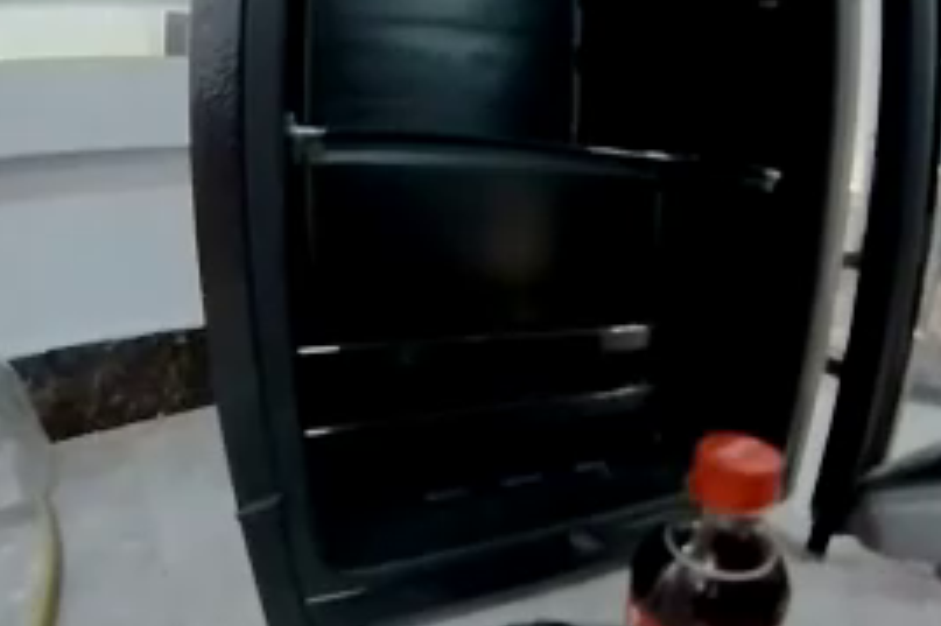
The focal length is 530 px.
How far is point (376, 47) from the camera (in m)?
0.449
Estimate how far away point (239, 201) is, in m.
0.177
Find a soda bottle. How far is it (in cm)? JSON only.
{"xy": [711, 550], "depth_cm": 16.3}
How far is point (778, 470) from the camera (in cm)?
15.8
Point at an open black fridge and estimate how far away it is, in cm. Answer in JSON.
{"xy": [526, 71], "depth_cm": 51.4}
